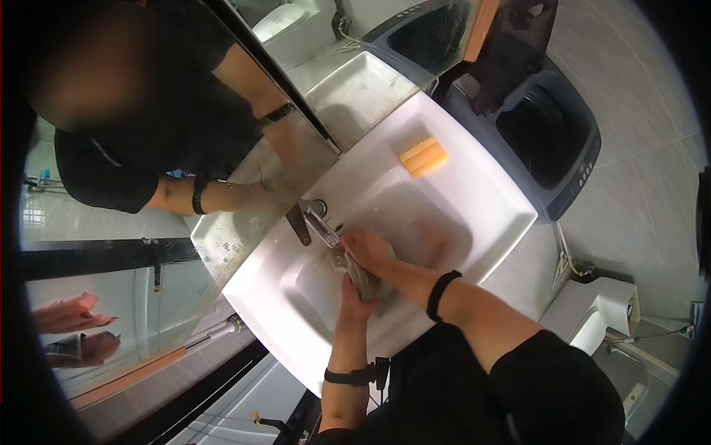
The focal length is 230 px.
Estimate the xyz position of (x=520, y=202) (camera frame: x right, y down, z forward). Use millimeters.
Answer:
(378, -51, 468)

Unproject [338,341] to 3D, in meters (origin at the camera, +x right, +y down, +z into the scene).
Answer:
(-0.057, 0.233, 0.404)

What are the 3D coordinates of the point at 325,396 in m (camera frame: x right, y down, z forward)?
(-0.080, 0.329, 0.333)

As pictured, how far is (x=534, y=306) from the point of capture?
1.21m

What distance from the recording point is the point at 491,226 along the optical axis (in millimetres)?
486

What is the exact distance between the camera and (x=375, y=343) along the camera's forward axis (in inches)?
21.15

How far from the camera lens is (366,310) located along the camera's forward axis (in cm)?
45.1

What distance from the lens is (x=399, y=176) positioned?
592 millimetres

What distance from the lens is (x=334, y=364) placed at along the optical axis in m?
0.37

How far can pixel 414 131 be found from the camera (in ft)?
1.77

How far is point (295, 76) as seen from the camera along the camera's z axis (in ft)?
4.76

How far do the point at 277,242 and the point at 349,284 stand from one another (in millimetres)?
244

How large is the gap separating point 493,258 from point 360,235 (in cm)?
33.0

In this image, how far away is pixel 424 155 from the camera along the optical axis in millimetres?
520
